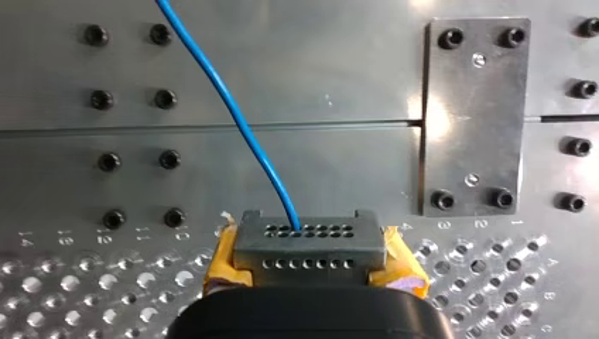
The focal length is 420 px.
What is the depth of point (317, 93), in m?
0.21
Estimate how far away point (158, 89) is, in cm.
21.0
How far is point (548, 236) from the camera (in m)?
0.23
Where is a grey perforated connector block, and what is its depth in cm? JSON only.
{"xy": [325, 254], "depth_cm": 11.4}
